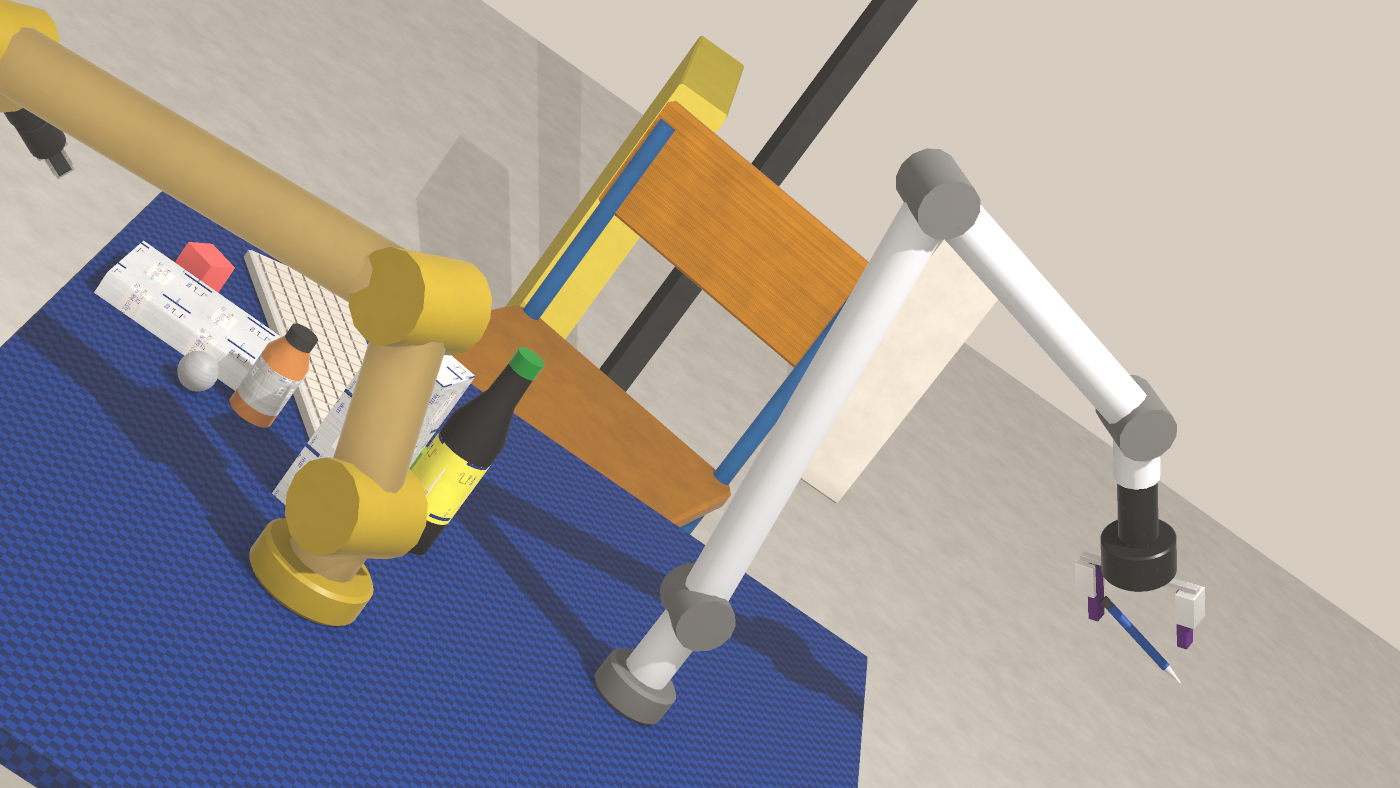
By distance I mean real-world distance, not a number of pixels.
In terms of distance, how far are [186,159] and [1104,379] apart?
2.931 feet

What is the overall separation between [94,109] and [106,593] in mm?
461

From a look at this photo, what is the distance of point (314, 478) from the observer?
8.340 feet

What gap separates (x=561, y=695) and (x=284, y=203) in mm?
558

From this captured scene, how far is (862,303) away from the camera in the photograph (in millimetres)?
2630

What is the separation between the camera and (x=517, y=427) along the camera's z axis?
10.585 ft

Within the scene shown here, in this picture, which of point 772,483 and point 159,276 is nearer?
point 772,483

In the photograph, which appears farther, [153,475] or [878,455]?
[878,455]

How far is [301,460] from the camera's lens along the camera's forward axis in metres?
2.701

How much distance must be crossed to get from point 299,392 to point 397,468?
39.8 centimetres

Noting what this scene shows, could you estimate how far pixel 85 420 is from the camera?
2.606 metres

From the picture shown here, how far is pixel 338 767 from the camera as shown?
7.820 ft

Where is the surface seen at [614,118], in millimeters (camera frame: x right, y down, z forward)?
(-216, -695, 7181)

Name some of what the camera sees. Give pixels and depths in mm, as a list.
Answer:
- bottle (274, 376): 2794 mm
- cube (205, 264): 2963 mm

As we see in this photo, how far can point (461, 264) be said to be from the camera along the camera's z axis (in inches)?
100.85

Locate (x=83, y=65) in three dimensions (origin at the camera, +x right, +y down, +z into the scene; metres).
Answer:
(-0.558, -0.298, 2.578)

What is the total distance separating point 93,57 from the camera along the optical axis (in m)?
5.334

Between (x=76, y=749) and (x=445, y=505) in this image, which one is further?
(x=445, y=505)
